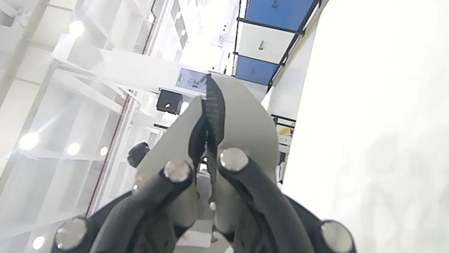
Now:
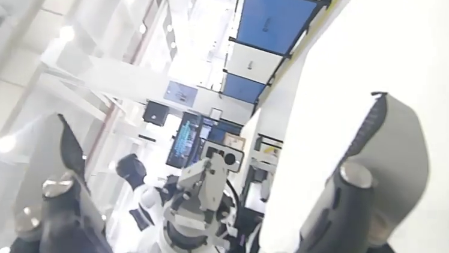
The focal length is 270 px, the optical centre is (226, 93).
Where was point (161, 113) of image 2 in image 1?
[174, 101]
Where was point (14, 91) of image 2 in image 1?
[31, 89]
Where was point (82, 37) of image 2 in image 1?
[92, 31]
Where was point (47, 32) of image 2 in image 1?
[56, 28]
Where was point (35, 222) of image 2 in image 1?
moved
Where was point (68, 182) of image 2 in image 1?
moved
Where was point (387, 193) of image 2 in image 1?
moved
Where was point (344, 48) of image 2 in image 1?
out of view
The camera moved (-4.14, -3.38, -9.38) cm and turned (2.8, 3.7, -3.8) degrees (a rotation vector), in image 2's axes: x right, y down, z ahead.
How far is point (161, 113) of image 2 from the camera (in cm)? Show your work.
In image 1: (174, 101)
Lens distortion: small
Without the rotation = (174, 101) rotated by (-2.8, -3.7, 3.8) degrees = (155, 110)
Shift in x = 155 − 161 = -6 px, too small to triangulate
Estimated depth ≈ 403.6 cm
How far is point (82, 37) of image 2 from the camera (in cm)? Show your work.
In image 1: (92, 31)
Lens distortion: small
Without the rotation = (92, 31) rotated by (-2.8, -3.7, 3.8) degrees = (75, 33)
Shift in x = 75 − 82 = -7 px, too small to triangulate
Estimated depth ≈ 383.3 cm
